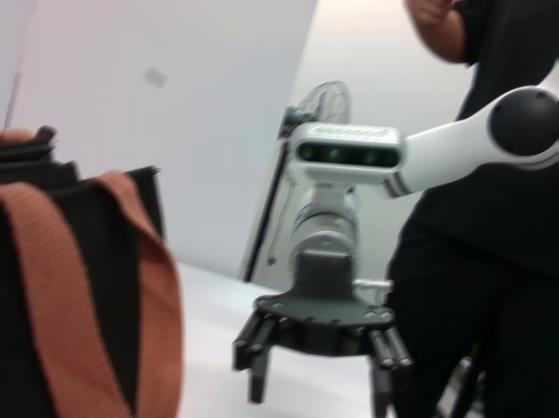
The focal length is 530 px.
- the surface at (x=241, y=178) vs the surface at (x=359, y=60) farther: the surface at (x=359, y=60)
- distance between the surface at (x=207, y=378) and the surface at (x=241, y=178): 38.1 cm
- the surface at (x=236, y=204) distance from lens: 83.7 cm
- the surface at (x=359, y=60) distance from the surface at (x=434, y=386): 191.1 cm
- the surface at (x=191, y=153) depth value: 82.2 cm
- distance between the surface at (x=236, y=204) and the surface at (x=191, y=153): 10.5 cm
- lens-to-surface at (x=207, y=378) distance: 51.5 cm
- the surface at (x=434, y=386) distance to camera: 90.4 cm
